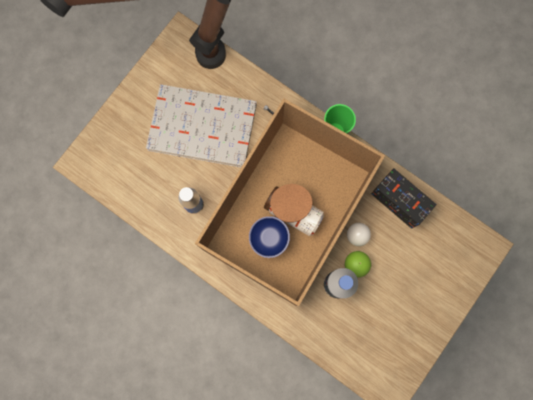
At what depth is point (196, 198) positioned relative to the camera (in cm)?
137.0

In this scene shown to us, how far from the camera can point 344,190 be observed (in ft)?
4.870

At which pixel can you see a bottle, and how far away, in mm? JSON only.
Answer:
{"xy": [191, 200], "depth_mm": 1352}

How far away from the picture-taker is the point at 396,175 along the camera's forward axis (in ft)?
4.627

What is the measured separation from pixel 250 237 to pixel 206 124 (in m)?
0.310

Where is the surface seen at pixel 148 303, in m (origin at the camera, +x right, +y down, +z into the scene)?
(-0.430, 0.378, 2.195)

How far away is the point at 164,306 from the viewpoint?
2.193 m

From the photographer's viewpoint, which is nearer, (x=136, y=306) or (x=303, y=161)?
(x=303, y=161)

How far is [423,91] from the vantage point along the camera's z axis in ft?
7.631

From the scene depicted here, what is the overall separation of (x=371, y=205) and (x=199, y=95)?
50.8cm

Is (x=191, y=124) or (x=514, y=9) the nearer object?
(x=191, y=124)

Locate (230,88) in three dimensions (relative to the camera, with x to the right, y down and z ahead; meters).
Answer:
(-0.092, -0.283, 1.531)

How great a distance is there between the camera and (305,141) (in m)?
1.505

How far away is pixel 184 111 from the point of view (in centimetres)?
149.7

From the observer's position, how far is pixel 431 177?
2.270 m

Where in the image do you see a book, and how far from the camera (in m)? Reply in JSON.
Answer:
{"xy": [201, 126], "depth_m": 1.491}

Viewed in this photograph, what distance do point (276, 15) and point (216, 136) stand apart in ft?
3.518

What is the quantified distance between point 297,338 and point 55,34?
5.352 ft

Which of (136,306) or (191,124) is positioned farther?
(136,306)
